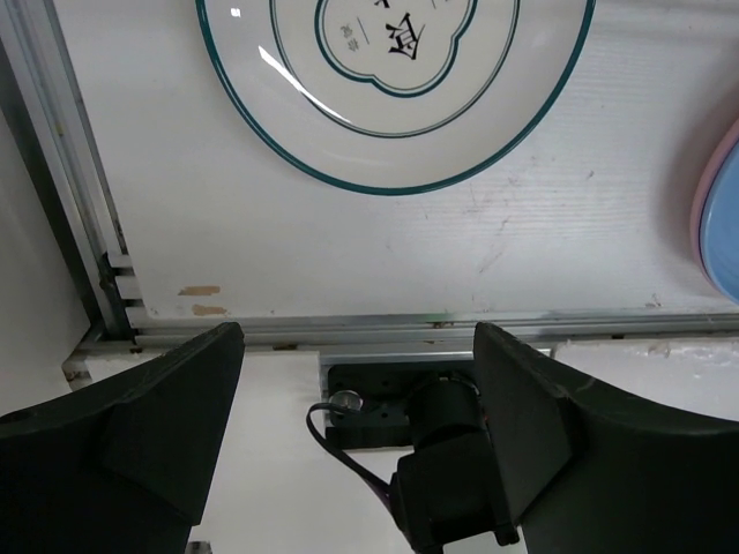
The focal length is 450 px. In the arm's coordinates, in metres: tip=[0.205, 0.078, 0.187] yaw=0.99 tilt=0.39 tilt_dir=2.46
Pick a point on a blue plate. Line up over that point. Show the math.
Blue plate: pixel (719, 222)
Going straight down, the gripper lands at: (353, 181)
Error right in the image ≈ 0.258 m
Error up in the image ≈ -0.032 m
Image right, in the arm's axes = (cos(yaw), sin(yaw)) = (cos(0.99), sin(0.99)) = (0.549, 0.836)
Image up, in the arm's axes = (-sin(yaw), cos(yaw)) = (-0.836, 0.549)
Move = error right × image right + error up × image up = 0.258 × (0.549, 0.836) + (-0.032) × (-0.836, 0.549) = (0.168, 0.198) m
New position = tip + move = (0.205, 0.078) + (0.168, 0.198) = (0.373, 0.276) m
Distance to move = √(0.168² + 0.198²) = 0.260 m
Already lined up (within 0.02 m)? 0.260 ≥ 0.02, so no
